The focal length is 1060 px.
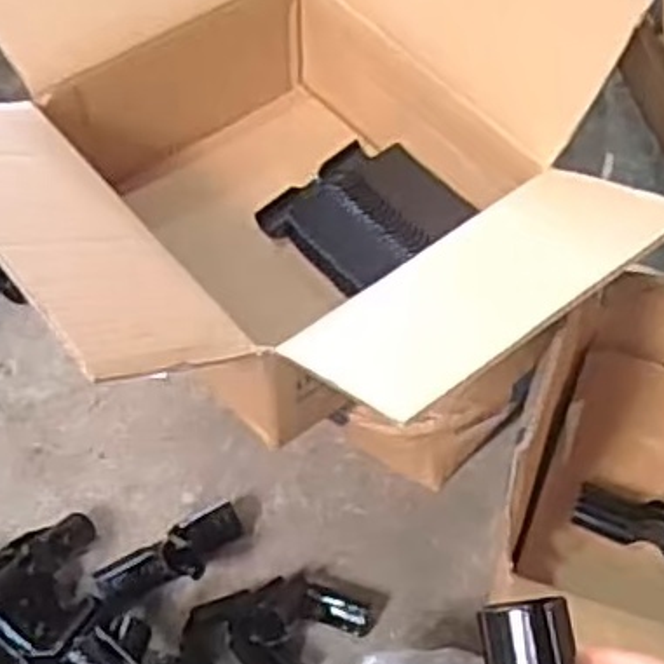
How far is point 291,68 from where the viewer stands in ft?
3.320

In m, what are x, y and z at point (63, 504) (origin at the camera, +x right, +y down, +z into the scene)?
(-0.238, 0.154, 0.926)

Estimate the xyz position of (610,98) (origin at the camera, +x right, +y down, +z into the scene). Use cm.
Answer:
(31.7, -26.2, 123.4)

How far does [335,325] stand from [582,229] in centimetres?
18.0

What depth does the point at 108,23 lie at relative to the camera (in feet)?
2.891

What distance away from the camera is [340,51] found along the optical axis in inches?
38.13

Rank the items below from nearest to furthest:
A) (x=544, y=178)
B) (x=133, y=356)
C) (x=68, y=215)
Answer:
(x=133, y=356) → (x=68, y=215) → (x=544, y=178)

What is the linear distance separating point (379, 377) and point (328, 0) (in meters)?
0.429

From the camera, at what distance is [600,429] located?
90.1 centimetres

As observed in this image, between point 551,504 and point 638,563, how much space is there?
0.086 m

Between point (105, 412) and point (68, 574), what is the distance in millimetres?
183

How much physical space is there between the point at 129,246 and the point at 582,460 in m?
0.425

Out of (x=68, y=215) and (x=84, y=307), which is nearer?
(x=84, y=307)

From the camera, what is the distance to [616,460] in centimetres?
88.9

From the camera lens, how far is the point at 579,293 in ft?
2.195

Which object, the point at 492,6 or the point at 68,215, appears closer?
the point at 68,215

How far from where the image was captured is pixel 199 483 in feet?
3.088

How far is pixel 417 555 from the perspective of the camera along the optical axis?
2.936 ft

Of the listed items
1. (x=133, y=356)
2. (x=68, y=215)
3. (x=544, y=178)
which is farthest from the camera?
(x=544, y=178)

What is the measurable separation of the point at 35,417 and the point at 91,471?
8.8cm

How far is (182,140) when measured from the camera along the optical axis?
976 mm

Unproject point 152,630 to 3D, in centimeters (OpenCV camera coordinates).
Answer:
(-14.8, 24.5, 84.9)
